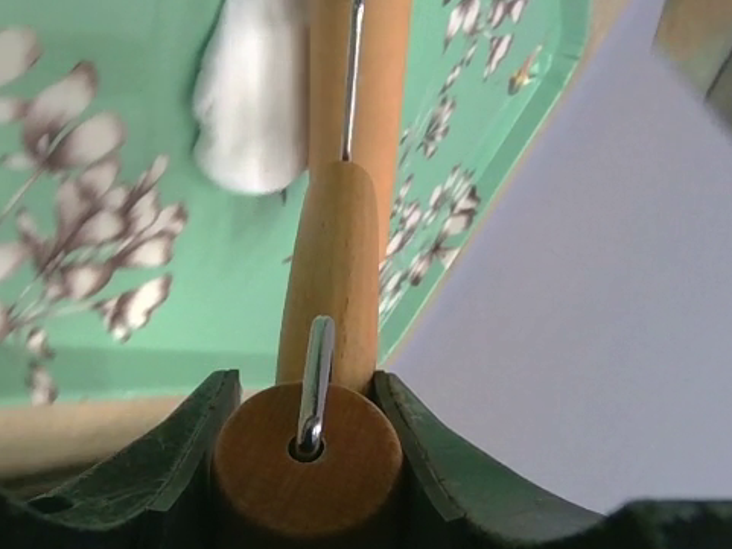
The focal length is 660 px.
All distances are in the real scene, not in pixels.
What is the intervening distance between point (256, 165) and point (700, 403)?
51.2 centimetres

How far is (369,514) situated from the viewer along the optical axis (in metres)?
0.09

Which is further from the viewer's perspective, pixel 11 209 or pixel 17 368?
pixel 17 368

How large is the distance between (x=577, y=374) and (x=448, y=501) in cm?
58.9

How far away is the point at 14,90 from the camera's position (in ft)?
0.48

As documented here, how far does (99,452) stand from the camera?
0.890 feet

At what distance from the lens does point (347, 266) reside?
16.9 centimetres

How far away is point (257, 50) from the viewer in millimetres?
208

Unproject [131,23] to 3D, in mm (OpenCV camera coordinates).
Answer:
(-60, -64, 164)

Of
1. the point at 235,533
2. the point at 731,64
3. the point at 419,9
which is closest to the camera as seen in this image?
the point at 731,64

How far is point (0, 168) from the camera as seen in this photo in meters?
0.15

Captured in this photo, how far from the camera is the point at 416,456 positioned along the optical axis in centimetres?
9.8

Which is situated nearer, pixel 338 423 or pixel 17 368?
pixel 338 423

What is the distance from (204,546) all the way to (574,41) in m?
0.49

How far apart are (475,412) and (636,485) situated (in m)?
0.15

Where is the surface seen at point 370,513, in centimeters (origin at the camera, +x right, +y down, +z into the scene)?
(0.0, 3.3, 9.2)

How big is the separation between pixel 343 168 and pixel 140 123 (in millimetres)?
60

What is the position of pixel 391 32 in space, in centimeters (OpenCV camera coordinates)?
(0.8, -7.4, 20.4)

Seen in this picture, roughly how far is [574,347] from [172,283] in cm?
48.2

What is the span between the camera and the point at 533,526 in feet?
0.22

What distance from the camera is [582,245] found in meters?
0.65

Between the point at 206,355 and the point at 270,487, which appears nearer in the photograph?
the point at 270,487

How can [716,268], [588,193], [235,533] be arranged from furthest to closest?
1. [588,193]
2. [716,268]
3. [235,533]
